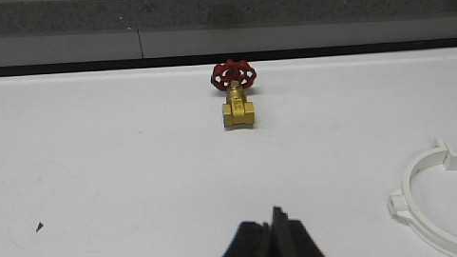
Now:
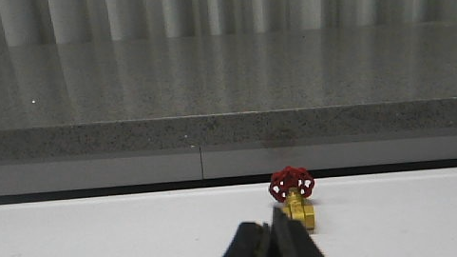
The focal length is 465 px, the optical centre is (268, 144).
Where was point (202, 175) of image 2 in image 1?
[141, 54]
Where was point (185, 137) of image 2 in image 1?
[120, 19]
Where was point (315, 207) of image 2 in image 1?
[256, 101]
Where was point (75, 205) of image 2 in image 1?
[8, 85]
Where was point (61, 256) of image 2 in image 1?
[3, 148]
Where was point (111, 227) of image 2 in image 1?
[51, 115]
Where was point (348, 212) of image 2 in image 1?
[286, 105]
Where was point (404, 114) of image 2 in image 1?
[350, 1]
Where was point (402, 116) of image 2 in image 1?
[348, 3]
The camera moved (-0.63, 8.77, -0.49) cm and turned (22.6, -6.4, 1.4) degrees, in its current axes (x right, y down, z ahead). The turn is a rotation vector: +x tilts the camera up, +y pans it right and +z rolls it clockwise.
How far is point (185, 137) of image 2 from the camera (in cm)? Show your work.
In image 1: (120, 19)
Lens distortion: small
With the camera's turn undone = (120, 19) rotated by (-22.6, 6.4, -1.4) degrees = (178, 210)
Shift in y = 210 - 137 = 73 px
Pixels from centre = 210 - 144 = 66 px
Depth = (focal length × move down - pixels from centre × move ahead) / shift = (465 × 8.77 - 66 × (-0.49)) / 73 = (4078.05 - (-32.34)) / 73 = 4110.39 / 73 = 56.3 cm
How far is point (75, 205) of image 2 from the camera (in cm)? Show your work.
In image 1: (8, 85)
Lens distortion: small
With the camera's turn undone = (8, 85) rotated by (-22.6, 6.4, -1.4) degrees = (67, 276)
Shift in y = 276 - 205 = 71 px
Pixels from centre = 276 - 144 = 132 px
Depth = (focal length × move down - pixels from centre × move ahead) / shift = (465 × 8.77 - 132 × (-0.49)) / 71 = (4078.05 - (-64.68)) / 71 = 4142.73 / 71 = 58.3 cm
